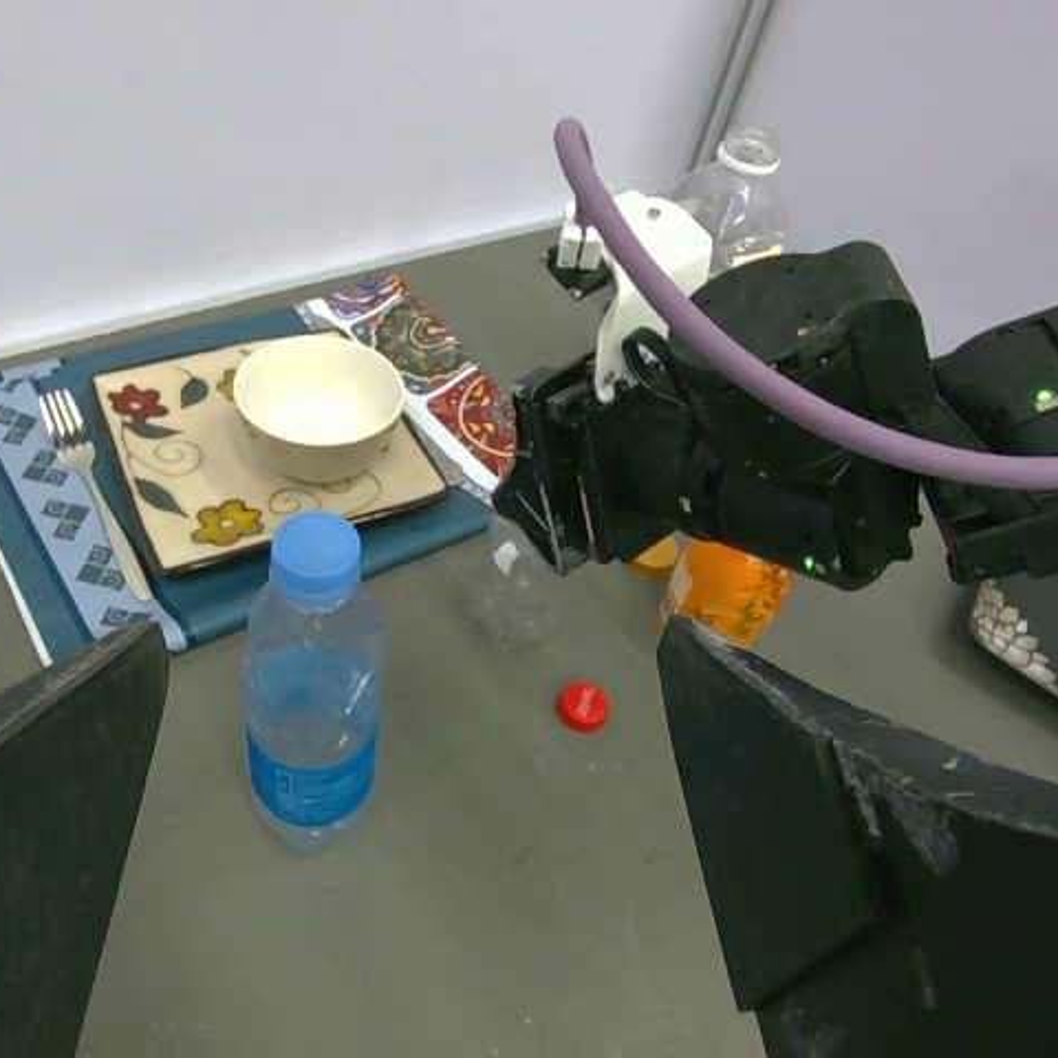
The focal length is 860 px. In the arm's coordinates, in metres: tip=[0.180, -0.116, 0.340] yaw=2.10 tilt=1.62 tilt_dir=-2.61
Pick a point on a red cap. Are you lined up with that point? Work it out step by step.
Red cap: at (585, 706)
Where the gripper would land if it went straight down: below the picture
Gap right in the picture ~ 0.132 m
Gap up in the picture ~ 0.189 m
Picture right, in the arm's axes = (cos(yaw), sin(yaw)) = (cos(2.10), sin(2.10)) = (-0.505, 0.863)
Picture up, in the arm's axes = (-sin(yaw), cos(yaw)) = (-0.863, -0.505)
Move = gap right * picture right + gap up * picture up = 0.132 * (-0.505, 0.863) + 0.189 * (-0.863, -0.505) = (-0.230, 0.018) m
New position = tip + move = (0.180, -0.116) + (-0.230, 0.018) = (-0.050, -0.098) m
Distance to move = sqrt((-0.230)**2 + 0.018**2) = 0.231 m
Lined up (within 0.02 m)? 0.231 >= 0.02, so no
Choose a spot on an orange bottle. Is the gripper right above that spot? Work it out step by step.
Orange bottle: at (728, 589)
Where the gripper would land if it went straight down: below the picture
Gap right in the picture ~ 0.211 m
Gap up in the picture ~ 0.238 m
Picture right, in the arm's axes = (cos(yaw), sin(yaw)) = (cos(2.10), sin(2.10)) = (-0.505, 0.863)
Picture up, in the arm's axes = (-sin(yaw), cos(yaw)) = (-0.863, -0.505)
Move = gap right * picture right + gap up * picture up = 0.211 * (-0.505, 0.863) + 0.238 * (-0.863, -0.505) = (-0.312, 0.062) m
New position = tip + move = (0.180, -0.116) + (-0.312, 0.062) = (-0.132, -0.054) m
Distance to move = sqrt((-0.312)**2 + 0.062**2) = 0.318 m
Lined up (within 0.02 m)? 0.318 >= 0.02, so no
